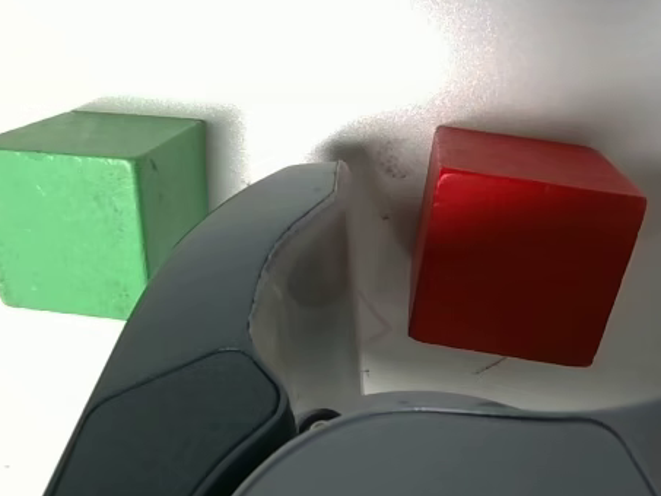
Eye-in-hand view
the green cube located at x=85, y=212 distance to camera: 12.4 cm
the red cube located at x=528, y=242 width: 4.1 cm
